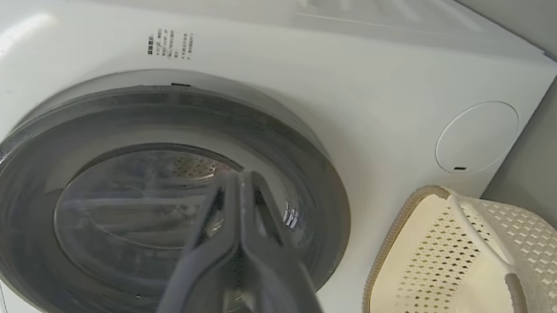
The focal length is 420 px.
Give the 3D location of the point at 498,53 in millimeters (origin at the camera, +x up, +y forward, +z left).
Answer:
(114, 475, -241)

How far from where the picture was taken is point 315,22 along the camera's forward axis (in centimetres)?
43.5

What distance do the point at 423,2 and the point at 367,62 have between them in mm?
230

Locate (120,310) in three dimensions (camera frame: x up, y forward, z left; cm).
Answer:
(-22.7, 60.8, 23.1)

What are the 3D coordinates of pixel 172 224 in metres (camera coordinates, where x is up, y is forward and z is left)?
(-0.097, 0.586, 0.150)

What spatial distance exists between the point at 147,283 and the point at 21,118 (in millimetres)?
320

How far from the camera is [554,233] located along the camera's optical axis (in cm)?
48.3

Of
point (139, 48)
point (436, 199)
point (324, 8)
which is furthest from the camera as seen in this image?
point (436, 199)

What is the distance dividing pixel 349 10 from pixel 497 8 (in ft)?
0.854

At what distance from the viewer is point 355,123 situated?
49.2cm

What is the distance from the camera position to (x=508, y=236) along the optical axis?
45.0 centimetres

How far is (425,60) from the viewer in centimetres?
45.6

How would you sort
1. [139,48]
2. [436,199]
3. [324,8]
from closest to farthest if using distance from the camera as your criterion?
[139,48], [324,8], [436,199]

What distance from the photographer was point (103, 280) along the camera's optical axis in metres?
0.595

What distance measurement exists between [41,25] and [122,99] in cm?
10.7

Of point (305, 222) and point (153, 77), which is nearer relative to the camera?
point (153, 77)

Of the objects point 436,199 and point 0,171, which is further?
point 436,199

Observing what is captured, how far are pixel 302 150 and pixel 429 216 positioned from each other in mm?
234

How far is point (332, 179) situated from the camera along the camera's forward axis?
1.546 ft

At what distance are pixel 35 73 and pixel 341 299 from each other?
1.813 ft

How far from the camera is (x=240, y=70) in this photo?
42.7 cm

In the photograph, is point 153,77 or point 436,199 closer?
point 153,77

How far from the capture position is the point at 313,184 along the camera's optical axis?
1.550ft
